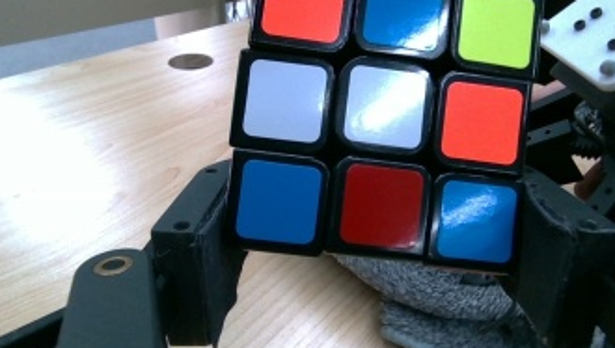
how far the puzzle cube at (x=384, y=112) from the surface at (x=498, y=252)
About 3.8 cm
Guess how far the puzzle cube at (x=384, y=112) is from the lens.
About 8.6 cm
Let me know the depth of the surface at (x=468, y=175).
About 8.5 cm
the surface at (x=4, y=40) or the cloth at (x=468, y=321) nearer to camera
The cloth at (x=468, y=321)
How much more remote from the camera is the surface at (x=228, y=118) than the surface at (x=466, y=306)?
About 17.2 cm
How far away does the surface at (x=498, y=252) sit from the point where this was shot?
About 8.3 cm
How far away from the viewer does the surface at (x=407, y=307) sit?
About 19.7 cm
